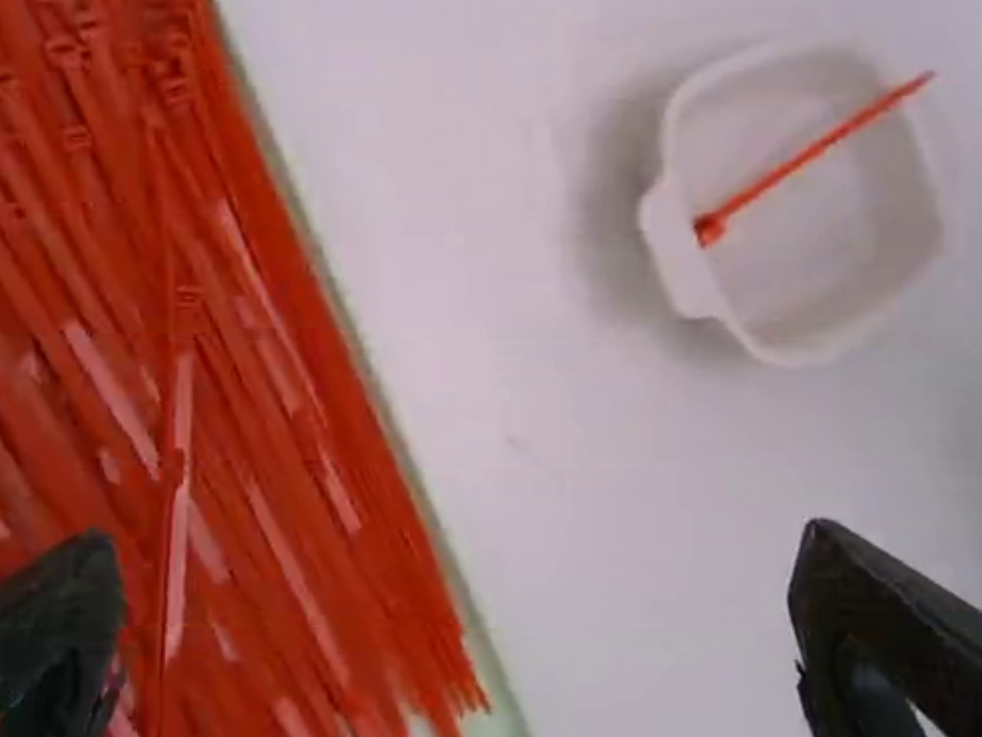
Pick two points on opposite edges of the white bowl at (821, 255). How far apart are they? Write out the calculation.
Real span ≈ 15.4 cm
Edge pixels: (759, 47), (818, 360)
Span in pixels = √((818 - 759)² + (360 - 47)²) = 319 px
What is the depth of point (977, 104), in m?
0.526
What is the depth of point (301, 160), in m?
0.300
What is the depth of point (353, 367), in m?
0.287
